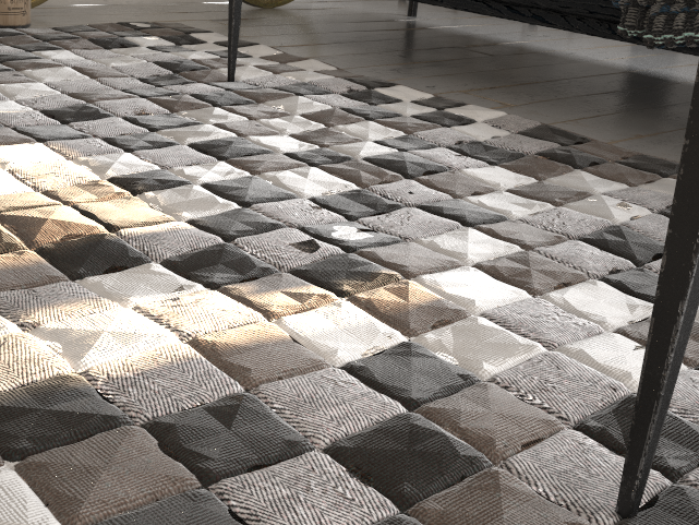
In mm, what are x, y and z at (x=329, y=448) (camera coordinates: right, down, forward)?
(-16, 149, 780)

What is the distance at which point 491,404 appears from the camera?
87 centimetres

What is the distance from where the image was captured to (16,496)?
0.66 meters

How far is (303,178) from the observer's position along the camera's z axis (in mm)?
1471

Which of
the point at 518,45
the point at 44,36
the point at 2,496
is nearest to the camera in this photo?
the point at 2,496

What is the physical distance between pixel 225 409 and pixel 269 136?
0.95 metres

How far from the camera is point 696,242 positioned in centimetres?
64

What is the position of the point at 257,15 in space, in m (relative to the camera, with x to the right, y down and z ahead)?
(-0.31, -0.84, 3.28)

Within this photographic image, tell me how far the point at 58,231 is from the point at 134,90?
86cm

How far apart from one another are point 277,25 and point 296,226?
1.96 metres

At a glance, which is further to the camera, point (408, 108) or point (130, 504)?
point (408, 108)

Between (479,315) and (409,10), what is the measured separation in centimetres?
270

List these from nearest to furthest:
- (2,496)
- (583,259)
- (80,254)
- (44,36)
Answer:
(2,496), (80,254), (583,259), (44,36)

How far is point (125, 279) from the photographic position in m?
1.05

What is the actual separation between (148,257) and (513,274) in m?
0.44

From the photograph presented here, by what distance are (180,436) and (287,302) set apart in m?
0.29

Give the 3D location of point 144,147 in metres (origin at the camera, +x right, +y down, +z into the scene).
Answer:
(-0.33, -0.19, 1.55)

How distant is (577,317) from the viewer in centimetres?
108

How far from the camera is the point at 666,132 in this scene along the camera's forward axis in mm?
2102

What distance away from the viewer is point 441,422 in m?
0.83

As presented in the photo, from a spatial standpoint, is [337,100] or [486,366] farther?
[337,100]

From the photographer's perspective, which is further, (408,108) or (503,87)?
(503,87)

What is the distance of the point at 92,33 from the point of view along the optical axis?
248cm
